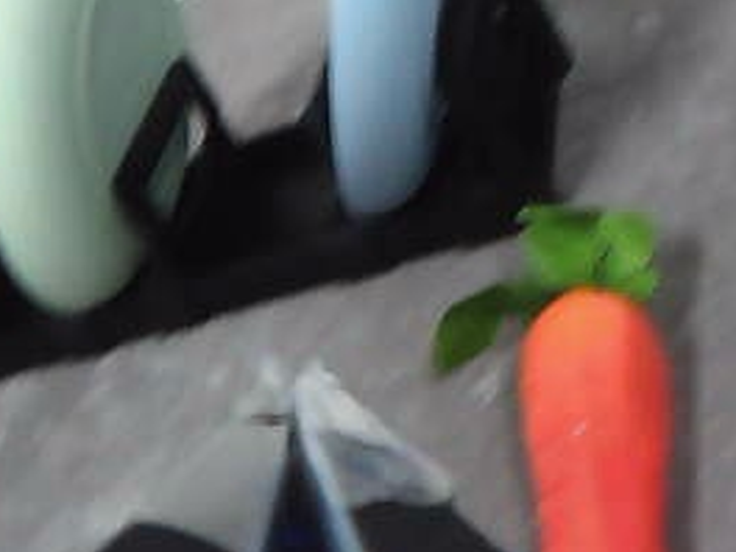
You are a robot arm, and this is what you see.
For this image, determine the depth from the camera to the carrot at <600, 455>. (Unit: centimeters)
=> 35.1 centimeters
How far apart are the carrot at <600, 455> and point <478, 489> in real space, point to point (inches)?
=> 2.5 inches
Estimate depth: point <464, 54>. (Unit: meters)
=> 0.445 meters
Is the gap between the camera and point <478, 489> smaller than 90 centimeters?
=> yes
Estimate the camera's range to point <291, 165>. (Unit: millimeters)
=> 609 millimeters
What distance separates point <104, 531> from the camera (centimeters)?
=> 48.1 centimeters
